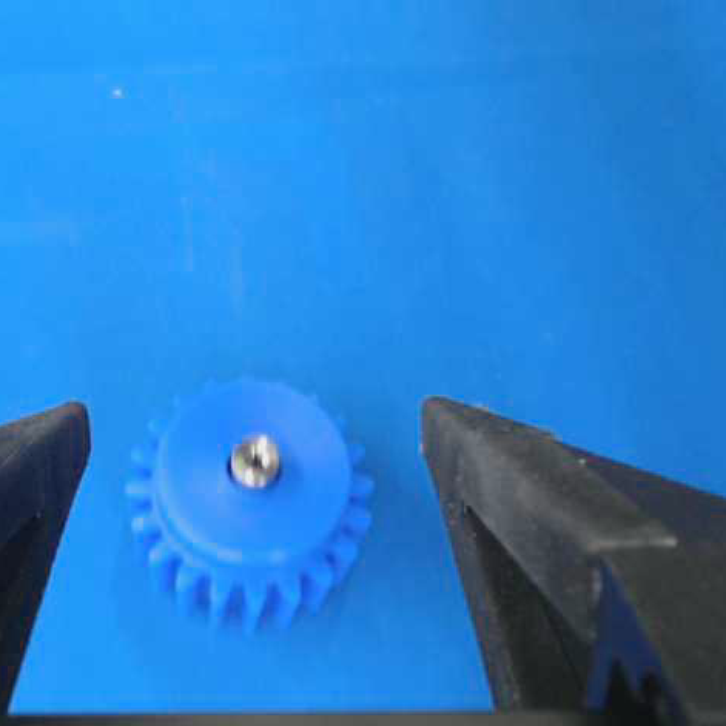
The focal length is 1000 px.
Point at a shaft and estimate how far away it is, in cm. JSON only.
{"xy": [255, 460], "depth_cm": 24.2}
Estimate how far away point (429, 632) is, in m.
0.273
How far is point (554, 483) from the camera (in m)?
0.106
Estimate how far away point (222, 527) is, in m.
0.237
